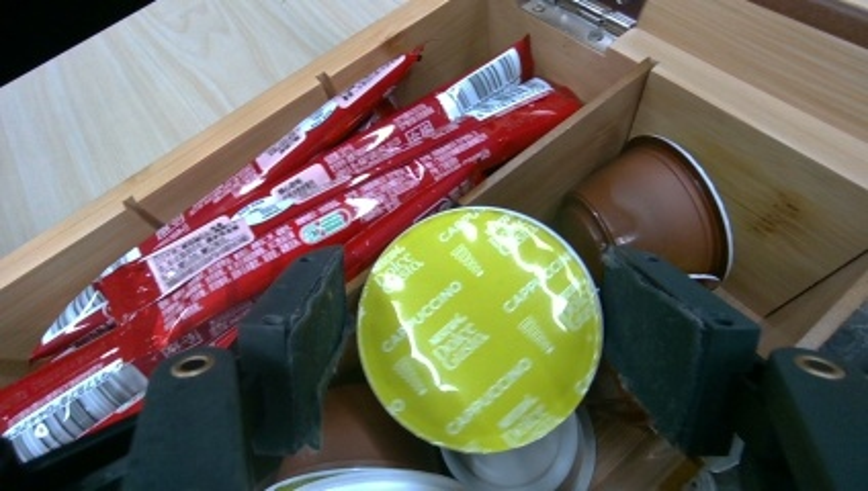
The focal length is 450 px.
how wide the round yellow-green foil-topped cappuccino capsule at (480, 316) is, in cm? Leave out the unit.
4.5
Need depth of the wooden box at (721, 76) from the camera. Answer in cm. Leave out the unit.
11.8
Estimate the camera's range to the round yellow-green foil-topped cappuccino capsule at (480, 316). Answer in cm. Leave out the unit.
8.3
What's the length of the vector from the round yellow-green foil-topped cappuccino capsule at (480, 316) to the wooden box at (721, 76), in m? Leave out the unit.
0.096
